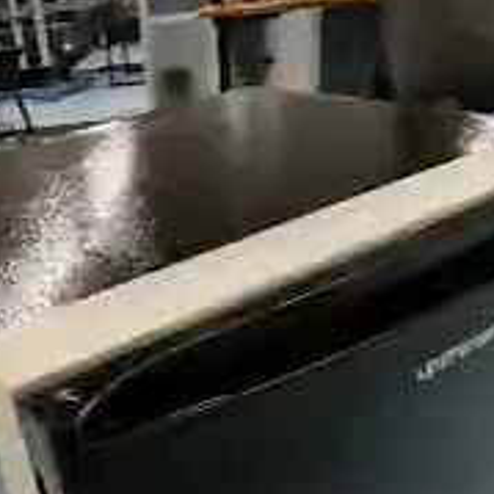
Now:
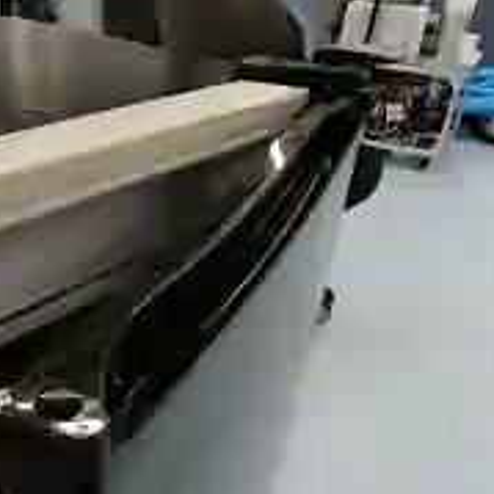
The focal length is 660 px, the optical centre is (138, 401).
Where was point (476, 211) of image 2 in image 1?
out of view
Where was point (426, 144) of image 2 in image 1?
out of view
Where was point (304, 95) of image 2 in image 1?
out of view
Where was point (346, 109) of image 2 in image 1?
out of view
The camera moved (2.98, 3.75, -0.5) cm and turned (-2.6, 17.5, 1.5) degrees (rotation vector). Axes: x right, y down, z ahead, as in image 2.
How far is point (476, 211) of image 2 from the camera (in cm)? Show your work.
Match in image 1: out of view, so can't triangulate
Depth by eye ≈ 257.5 cm
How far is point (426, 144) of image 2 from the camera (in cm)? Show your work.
Match in image 1: out of view, so can't triangulate
Depth by eye ≈ 295.7 cm
